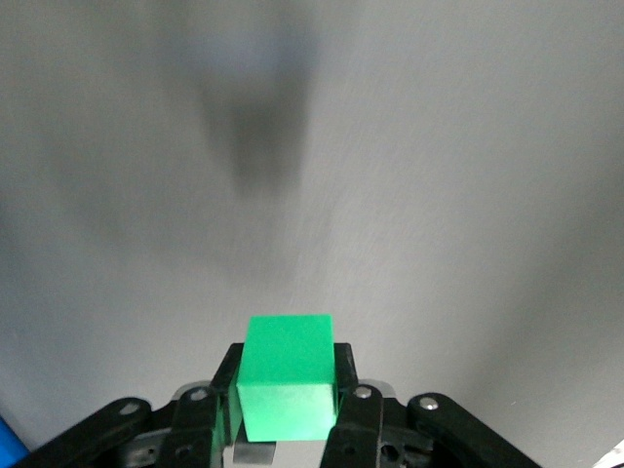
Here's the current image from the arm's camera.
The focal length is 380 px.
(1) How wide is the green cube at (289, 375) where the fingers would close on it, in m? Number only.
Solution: 0.034
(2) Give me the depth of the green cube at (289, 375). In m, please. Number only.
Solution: 0.131
